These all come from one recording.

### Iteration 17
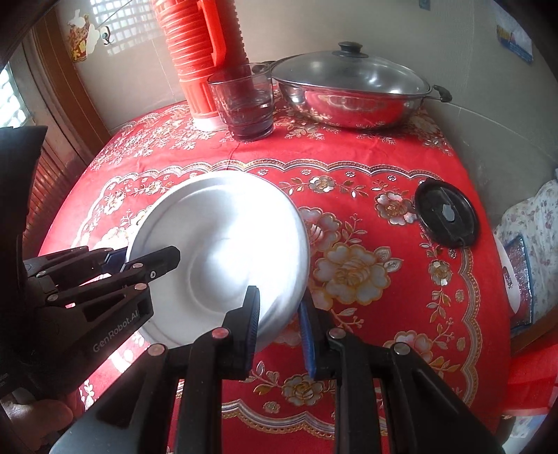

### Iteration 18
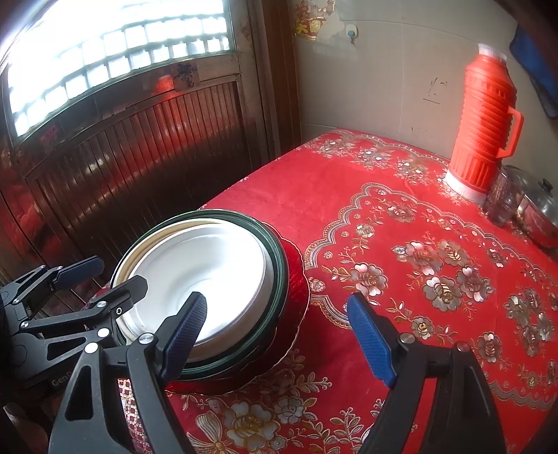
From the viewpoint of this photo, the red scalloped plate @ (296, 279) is 18.1cm away.
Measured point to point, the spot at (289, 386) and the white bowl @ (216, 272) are 13.1cm apart.
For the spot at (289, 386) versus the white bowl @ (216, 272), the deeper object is the white bowl @ (216, 272).
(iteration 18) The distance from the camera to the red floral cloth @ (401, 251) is 25.2cm.
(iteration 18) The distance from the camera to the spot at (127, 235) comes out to 46.5cm.
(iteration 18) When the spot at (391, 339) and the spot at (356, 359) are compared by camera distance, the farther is the spot at (356, 359).
